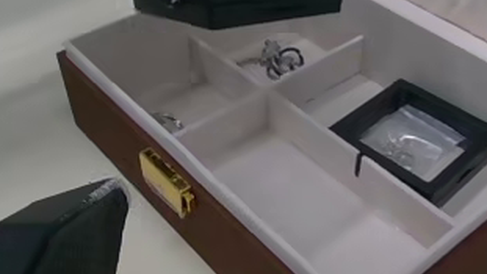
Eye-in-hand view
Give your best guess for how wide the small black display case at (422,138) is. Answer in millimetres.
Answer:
72 mm, roughly.
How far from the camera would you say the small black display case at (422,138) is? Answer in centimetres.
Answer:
Maybe 33.4 cm.
